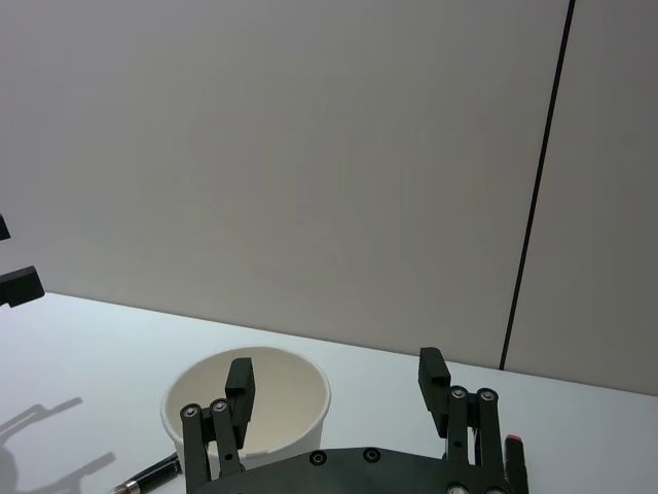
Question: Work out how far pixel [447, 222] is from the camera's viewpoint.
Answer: About 0.382 m from the camera.

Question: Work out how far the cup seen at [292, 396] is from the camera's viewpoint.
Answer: About 0.219 m from the camera.

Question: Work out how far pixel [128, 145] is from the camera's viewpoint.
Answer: About 0.460 m from the camera.

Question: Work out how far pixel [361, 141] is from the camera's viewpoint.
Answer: About 0.380 m from the camera.

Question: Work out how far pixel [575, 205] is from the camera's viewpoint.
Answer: About 0.344 m from the camera.

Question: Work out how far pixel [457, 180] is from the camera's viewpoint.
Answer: About 0.366 m from the camera.

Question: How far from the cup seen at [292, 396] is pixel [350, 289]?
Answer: It comes to 0.227 m.

